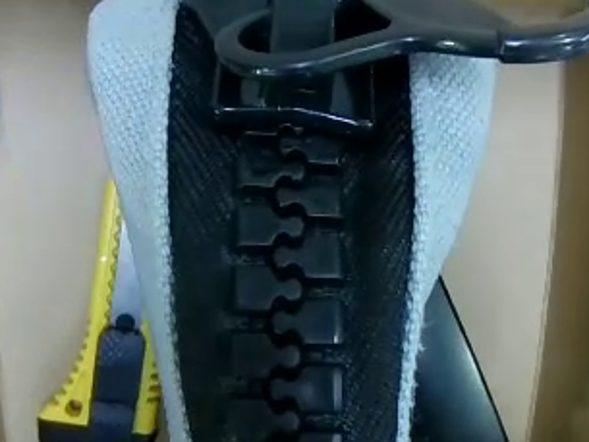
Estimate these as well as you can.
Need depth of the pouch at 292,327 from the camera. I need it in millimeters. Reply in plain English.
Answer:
The pouch at 292,327 is at a depth of 81 millimetres.
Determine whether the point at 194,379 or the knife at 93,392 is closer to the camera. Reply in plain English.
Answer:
For the point at 194,379 versus the knife at 93,392, closer to the camera is the point at 194,379.
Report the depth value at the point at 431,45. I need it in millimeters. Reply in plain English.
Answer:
From the viewpoint of this photo, the point at 431,45 is 82 millimetres away.
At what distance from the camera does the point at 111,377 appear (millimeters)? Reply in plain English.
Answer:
The picture puts the point at 111,377 at a depth of 205 millimetres.
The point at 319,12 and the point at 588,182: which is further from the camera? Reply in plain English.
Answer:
Comparing the point at 588,182 and the point at 319,12, the more distant object is the point at 588,182.
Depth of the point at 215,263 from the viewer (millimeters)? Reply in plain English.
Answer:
The point at 215,263 lies at roughly 83 millimetres from the camera.
